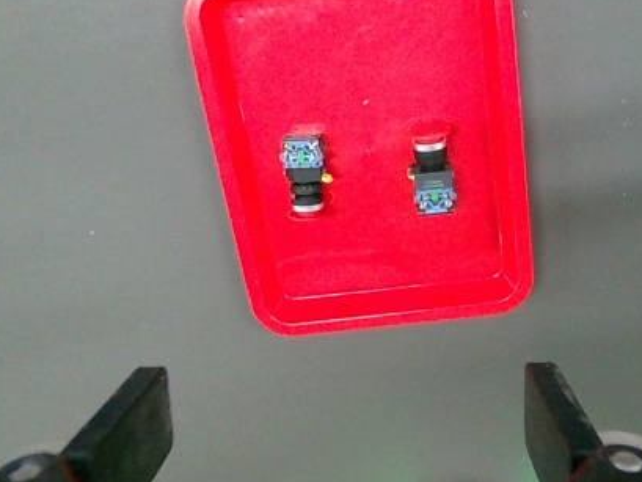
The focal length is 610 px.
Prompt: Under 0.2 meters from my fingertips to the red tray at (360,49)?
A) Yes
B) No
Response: B

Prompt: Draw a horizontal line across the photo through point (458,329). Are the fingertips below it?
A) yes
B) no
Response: A

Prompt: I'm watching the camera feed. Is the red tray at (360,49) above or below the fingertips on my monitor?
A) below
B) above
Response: B

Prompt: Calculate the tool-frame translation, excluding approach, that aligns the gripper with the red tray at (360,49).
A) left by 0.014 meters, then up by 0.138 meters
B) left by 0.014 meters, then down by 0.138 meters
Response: A

